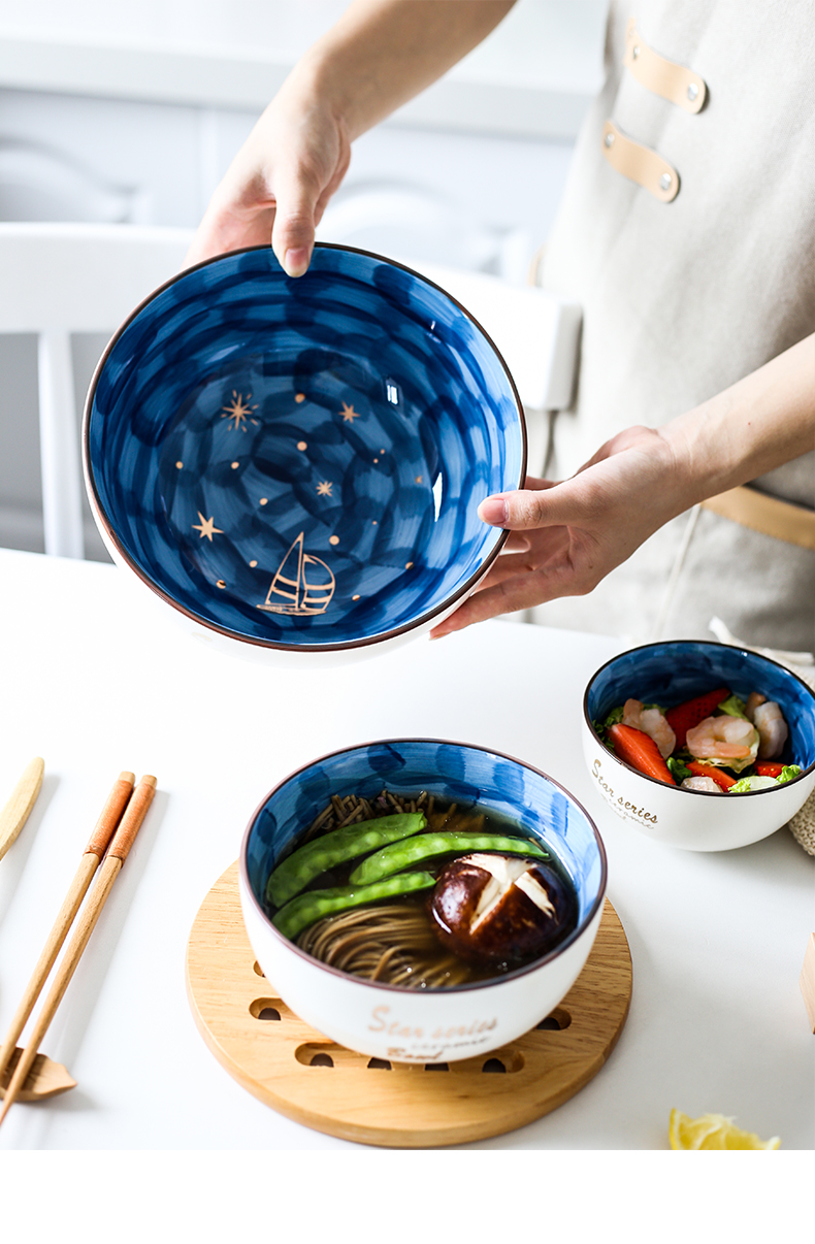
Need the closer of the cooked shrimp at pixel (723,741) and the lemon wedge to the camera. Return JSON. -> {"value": "lemon wedge"}
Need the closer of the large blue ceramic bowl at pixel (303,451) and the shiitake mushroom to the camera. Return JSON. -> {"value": "shiitake mushroom"}
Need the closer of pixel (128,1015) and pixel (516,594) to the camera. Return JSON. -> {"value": "pixel (128,1015)"}
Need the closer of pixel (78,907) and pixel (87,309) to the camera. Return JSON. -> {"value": "pixel (78,907)"}
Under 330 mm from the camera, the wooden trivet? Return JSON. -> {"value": false}
